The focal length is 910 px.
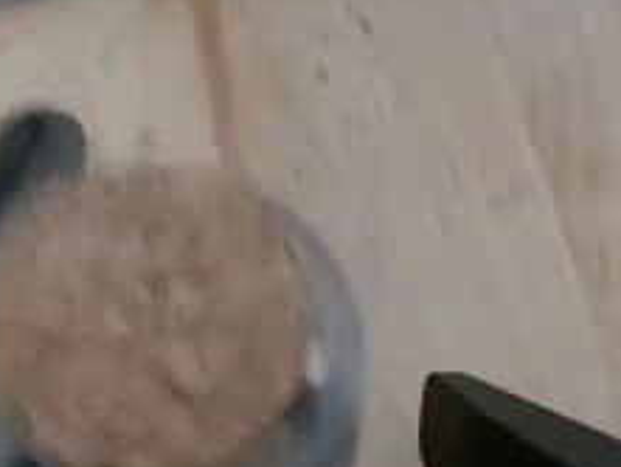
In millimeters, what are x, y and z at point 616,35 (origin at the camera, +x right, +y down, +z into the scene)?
(50, -33, 169)

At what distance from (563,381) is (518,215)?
2.7 cm

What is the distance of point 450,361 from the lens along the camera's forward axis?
0.136 m

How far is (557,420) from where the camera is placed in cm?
9.7

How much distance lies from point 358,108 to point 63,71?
0.053m

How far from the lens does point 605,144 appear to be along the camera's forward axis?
15.7 centimetres

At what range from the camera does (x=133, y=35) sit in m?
0.167

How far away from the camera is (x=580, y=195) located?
0.152 meters

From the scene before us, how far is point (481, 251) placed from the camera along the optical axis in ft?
0.479

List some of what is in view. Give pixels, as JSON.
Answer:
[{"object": "cork lid", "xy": [147, 400]}]

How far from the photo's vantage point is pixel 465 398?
0.102 metres

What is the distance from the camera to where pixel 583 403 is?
0.440 ft

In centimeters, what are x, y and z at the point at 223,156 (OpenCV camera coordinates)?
(-1.5, -1.3, 15.3)
